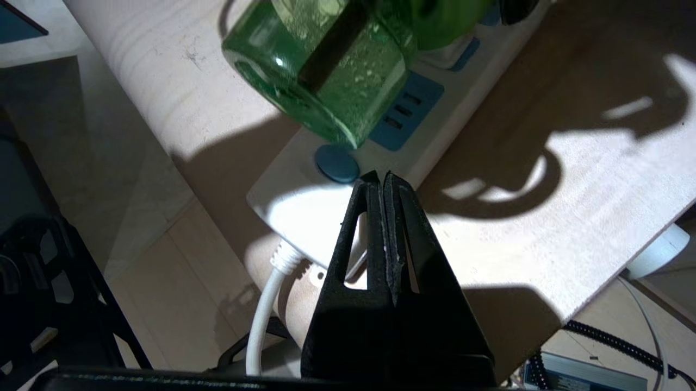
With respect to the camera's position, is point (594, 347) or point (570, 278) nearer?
point (570, 278)

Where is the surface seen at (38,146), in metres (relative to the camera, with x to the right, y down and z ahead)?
(-1.205, -0.188, 1.336)

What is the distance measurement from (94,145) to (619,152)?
4.930ft

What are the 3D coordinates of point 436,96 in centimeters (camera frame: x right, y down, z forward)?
(3.3, -3.8, 13.5)

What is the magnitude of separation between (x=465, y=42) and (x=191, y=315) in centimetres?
101.5

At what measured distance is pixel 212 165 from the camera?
0.649 ft

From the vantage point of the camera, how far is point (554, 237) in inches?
5.06

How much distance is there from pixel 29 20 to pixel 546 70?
6.561 ft

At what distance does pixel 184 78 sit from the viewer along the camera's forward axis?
8.93 inches

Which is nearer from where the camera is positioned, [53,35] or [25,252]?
[25,252]

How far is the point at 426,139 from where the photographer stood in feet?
0.44

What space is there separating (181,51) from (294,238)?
17.7 centimetres

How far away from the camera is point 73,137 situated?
128.4 centimetres

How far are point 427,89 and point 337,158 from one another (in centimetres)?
4.4

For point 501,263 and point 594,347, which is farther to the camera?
point 594,347

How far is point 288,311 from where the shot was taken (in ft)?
0.54

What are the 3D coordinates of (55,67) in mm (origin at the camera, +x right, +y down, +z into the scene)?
(-1221, -527, 1435)

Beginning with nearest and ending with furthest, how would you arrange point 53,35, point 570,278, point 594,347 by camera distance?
point 570,278 → point 594,347 → point 53,35

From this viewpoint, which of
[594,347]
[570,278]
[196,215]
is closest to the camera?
[570,278]

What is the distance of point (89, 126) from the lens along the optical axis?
126.9 cm

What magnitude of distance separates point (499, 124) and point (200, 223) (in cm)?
100.8

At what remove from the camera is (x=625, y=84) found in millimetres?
135

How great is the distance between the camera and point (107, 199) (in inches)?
45.06
